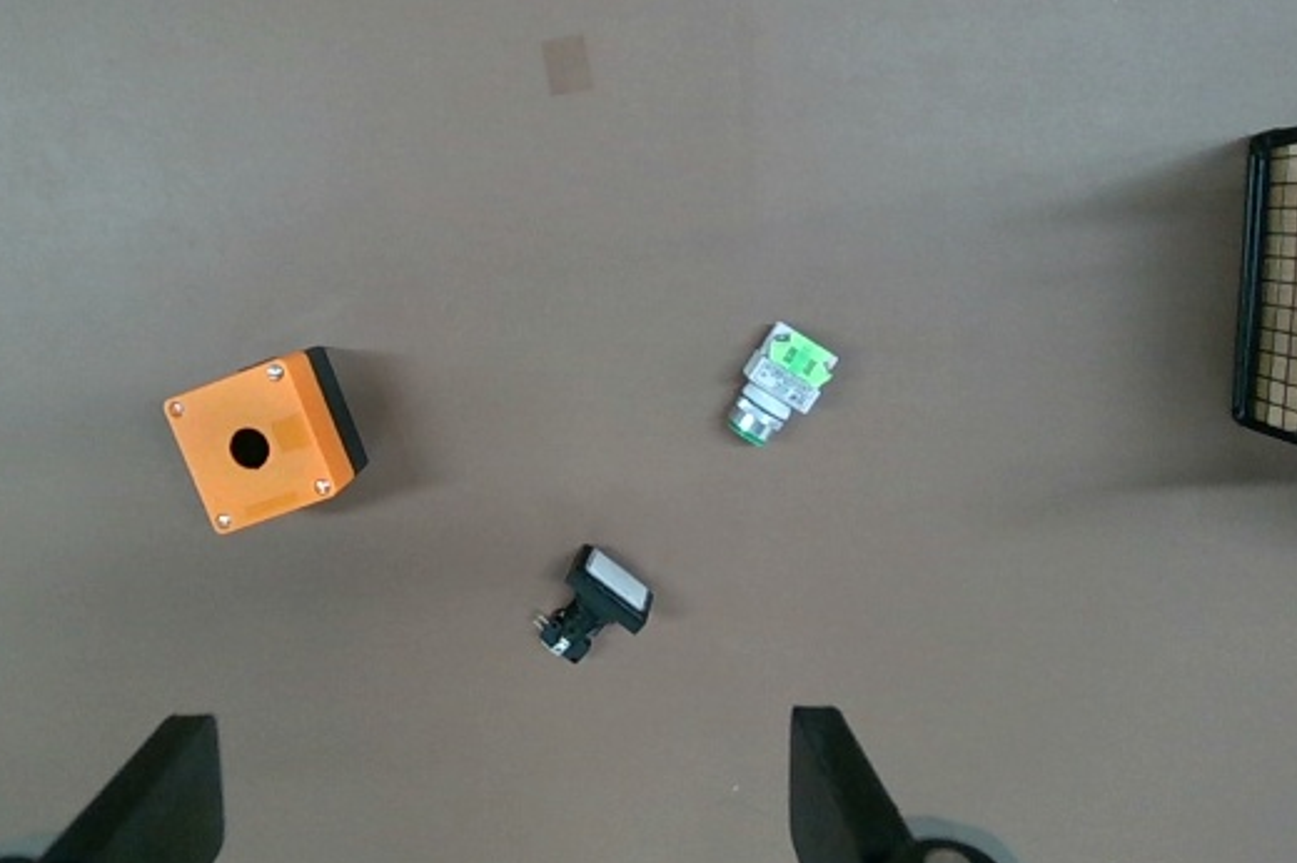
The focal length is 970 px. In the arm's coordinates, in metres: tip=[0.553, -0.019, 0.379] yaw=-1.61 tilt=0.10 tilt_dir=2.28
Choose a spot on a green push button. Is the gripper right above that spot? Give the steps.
Green push button: pixel (784, 385)
Where the gripper would land: (605, 369)
Offset right in the picture ≈ 0.096 m
Offset up in the picture ≈ -0.005 m
Picture right, in the arm's axes = (cos(yaw), sin(yaw)) = (cos(-1.61), sin(-1.61)) = (-0.039, -0.999)
Picture up, in the arm's axes = (-sin(yaw), cos(yaw)) = (0.999, -0.039)
Move = offset right × picture right + offset up × picture up = 0.096 × (-0.039, -0.999) + (-0.005) × (0.999, -0.039) = (-0.009, -0.096) m
New position = tip + move = (0.553, -0.019) + (-0.009, -0.096) = (0.544, -0.115) m
Length of the move = √((-0.009)² + (-0.096)²) = 0.096 m
Lined up (within 0.02 m)? 0.096 ≥ 0.02, so no
